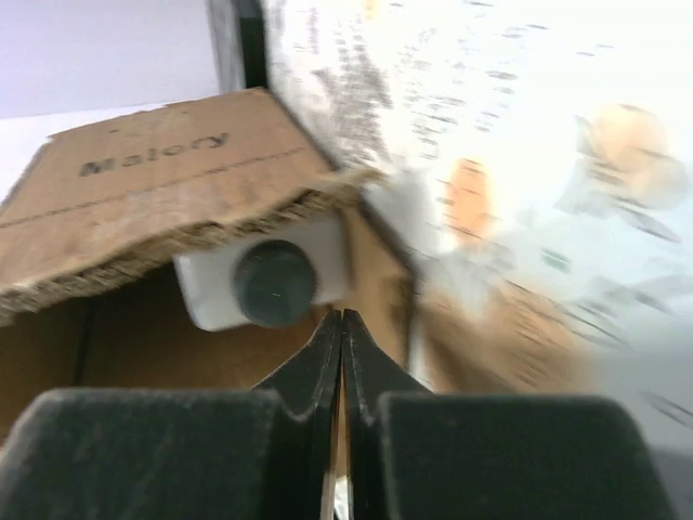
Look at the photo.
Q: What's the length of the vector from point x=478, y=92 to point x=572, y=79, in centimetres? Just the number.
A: 2.7
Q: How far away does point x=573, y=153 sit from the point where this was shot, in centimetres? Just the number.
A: 7.4
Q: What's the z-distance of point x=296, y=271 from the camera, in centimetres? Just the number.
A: 17.4
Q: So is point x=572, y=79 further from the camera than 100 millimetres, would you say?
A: No.
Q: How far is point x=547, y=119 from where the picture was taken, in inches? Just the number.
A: 3.1
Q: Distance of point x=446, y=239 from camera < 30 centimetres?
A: Yes.
